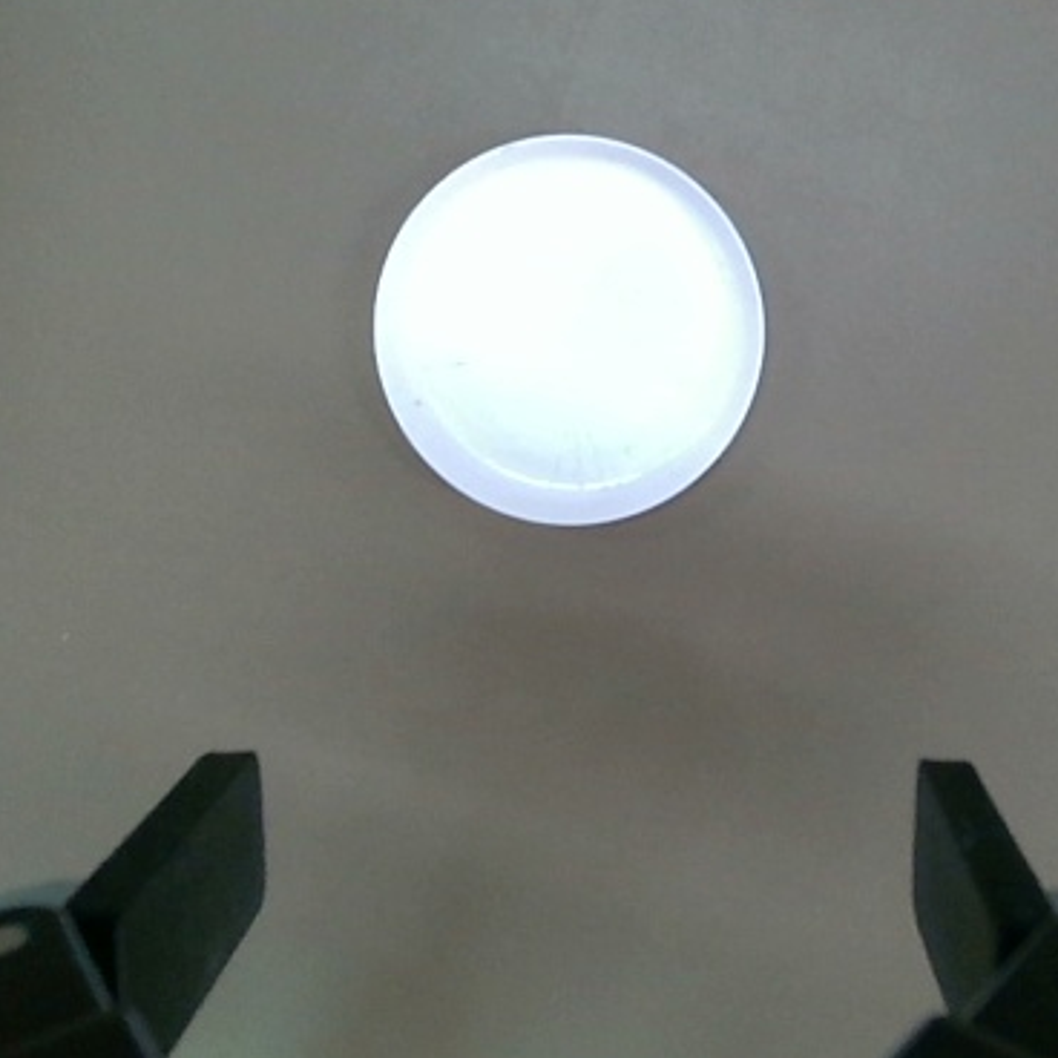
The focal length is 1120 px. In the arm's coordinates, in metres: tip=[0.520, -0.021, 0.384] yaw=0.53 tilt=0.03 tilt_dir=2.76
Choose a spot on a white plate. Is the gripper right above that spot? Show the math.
White plate: at (570, 317)
Going straight down, the gripper lands at: (658, 433)
Error right in the image ≈ -0.041 m
Error up in the image ≈ 0.058 m
Image right, in the arm's axes = (cos(yaw), sin(yaw)) = (cos(0.53), sin(0.53)) = (0.863, 0.506)
Image up, in the arm's axes = (-sin(yaw), cos(yaw)) = (-0.506, 0.863)
Move = error right × image right + error up × image up = -0.041 × (0.863, 0.506) + 0.058 × (-0.506, 0.863) = (-0.065, 0.029) m
Target = tip + move = (0.520, -0.021) + (-0.065, 0.029) = (0.455, 0.008) m
Distance to move = √((-0.065)² + 0.029²) = 0.071 m
Lined up (within 0.02 m)? 0.071 ≥ 0.02, so no
